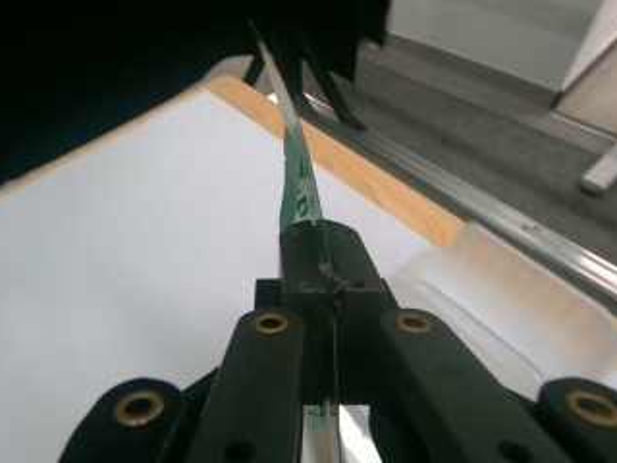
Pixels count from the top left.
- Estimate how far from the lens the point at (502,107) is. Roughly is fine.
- approx. 62 inches
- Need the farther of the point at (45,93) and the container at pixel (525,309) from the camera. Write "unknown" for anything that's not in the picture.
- the point at (45,93)
